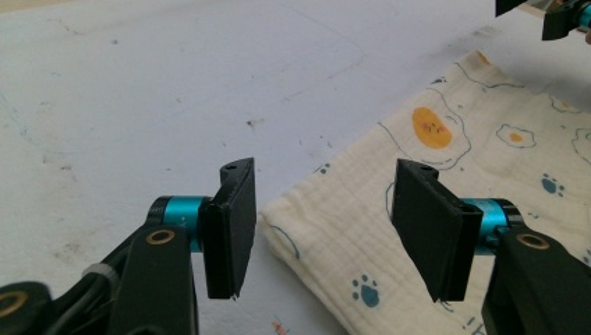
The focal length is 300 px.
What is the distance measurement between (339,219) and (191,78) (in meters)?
0.164

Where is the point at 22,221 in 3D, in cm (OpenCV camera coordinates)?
(-13.8, 2.7, 15.2)

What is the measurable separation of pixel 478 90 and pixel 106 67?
1.087ft

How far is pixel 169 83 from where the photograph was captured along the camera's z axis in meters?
0.237

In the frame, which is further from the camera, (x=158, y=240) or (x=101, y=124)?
(x=101, y=124)

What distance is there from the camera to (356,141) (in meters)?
0.219

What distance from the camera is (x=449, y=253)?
71 millimetres

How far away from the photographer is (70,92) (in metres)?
0.216

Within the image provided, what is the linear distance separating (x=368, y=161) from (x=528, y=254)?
15.0 centimetres

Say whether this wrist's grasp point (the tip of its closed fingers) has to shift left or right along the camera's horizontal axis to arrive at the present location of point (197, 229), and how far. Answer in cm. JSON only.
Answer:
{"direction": "left", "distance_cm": 3.5}

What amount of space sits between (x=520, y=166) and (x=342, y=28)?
225mm

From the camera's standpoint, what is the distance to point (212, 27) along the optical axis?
0.993 ft

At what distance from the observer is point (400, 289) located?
156 millimetres

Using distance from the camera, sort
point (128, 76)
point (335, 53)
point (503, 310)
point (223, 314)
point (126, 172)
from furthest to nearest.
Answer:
point (335, 53)
point (128, 76)
point (126, 172)
point (223, 314)
point (503, 310)

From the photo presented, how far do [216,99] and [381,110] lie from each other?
0.133m

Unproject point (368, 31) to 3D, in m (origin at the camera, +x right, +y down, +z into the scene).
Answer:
(0.083, -0.155, 0.343)

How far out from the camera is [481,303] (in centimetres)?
15.7

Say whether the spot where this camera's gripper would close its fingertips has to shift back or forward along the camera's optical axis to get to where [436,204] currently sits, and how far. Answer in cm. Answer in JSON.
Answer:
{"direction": "back", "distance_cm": 3.7}

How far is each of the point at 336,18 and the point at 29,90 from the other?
299 millimetres

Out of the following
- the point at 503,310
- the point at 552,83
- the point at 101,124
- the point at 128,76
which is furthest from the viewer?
the point at 552,83

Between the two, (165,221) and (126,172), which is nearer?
(165,221)

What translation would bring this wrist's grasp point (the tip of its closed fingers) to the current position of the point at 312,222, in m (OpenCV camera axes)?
(0.000, 0.024, 0.059)

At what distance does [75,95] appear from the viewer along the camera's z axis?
21.5 cm

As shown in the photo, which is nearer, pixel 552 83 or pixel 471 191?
pixel 471 191

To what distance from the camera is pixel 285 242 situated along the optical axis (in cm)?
16.1

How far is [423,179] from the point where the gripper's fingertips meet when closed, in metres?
0.039

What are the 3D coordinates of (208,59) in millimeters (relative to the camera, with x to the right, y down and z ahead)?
(-77, -95, 266)
